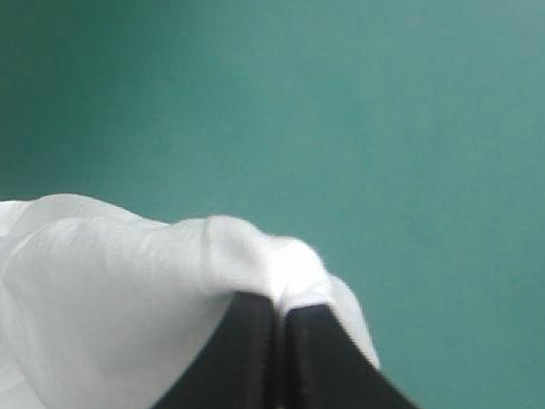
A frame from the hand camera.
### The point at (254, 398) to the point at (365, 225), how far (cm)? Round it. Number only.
32

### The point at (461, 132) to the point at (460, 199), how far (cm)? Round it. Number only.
5

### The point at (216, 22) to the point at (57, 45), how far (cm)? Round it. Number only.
11

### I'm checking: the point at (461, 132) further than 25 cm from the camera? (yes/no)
Yes

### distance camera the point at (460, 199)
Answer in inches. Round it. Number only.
16

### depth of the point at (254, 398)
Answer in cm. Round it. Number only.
8

